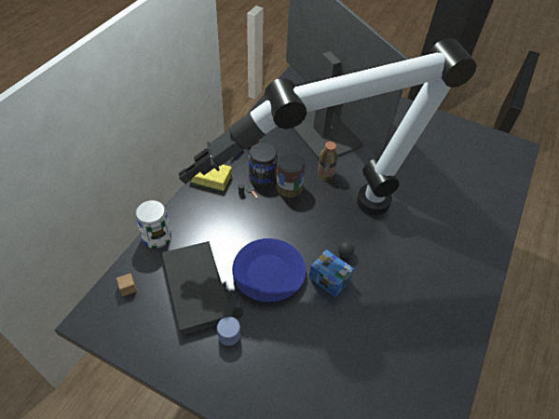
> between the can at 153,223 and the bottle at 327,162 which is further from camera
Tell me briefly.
The more distant is the bottle.
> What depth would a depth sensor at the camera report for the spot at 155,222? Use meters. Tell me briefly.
Looks like 1.16m.
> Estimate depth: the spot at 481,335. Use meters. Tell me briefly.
Around 1.13m.
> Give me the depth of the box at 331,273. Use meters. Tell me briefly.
Roughly 1.15m from the viewpoint.
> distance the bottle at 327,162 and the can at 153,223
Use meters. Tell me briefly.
~0.50m
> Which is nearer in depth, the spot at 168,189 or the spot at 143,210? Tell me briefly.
The spot at 143,210 is closer to the camera.
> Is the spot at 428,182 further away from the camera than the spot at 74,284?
No.
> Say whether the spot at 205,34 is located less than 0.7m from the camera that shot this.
No.
